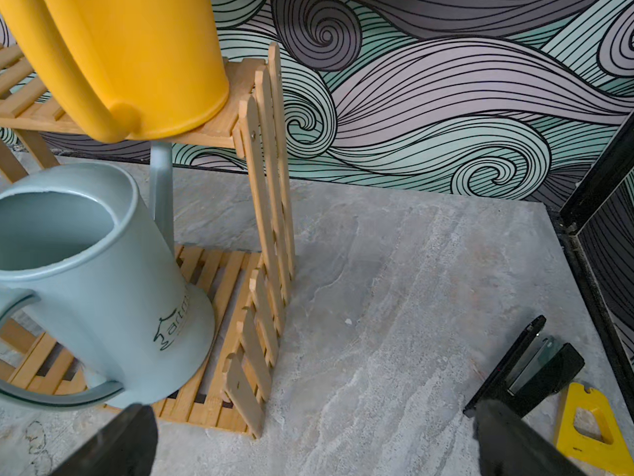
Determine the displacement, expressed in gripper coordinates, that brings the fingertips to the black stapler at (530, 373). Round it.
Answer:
Right by 10 inches, then down by 8 inches, then forward by 8 inches.
